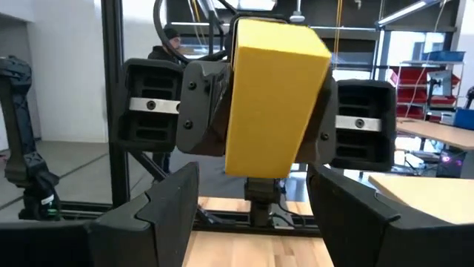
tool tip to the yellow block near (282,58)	5 cm.
